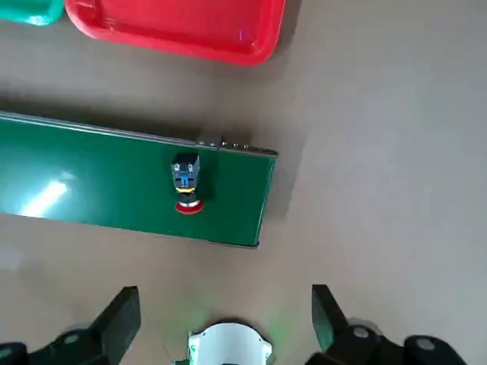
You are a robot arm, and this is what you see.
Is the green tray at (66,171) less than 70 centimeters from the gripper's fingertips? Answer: yes
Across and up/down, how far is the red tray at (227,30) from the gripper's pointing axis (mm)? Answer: left: 16 millimeters / up: 230 millimeters
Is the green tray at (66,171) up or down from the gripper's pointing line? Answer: up
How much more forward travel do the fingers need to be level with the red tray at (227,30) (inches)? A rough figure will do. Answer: 10 inches
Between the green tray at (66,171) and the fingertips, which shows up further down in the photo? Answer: the fingertips
